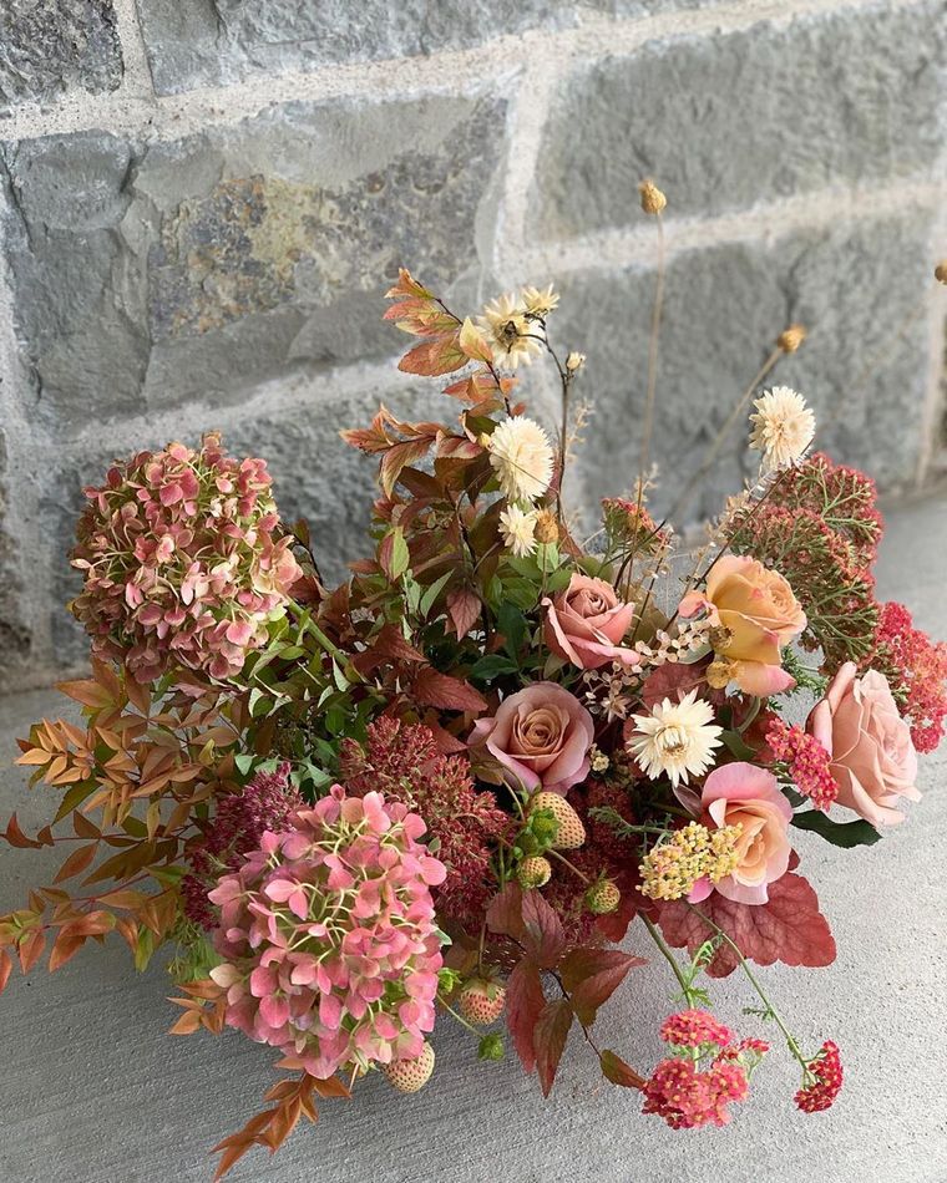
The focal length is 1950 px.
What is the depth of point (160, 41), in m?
1.365
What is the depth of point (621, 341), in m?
1.656
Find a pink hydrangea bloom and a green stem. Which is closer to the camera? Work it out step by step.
Pink hydrangea bloom: pixel (334, 935), depth: about 99.3 cm
Green stem: pixel (755, 986), depth: about 112.1 cm
Comparison: 99.3 < 112.1
Answer: pink hydrangea bloom
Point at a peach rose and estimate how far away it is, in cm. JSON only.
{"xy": [866, 745], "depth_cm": 110.8}
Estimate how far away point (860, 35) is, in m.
1.601
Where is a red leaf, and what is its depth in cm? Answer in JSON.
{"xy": [756, 928], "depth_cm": 112.5}
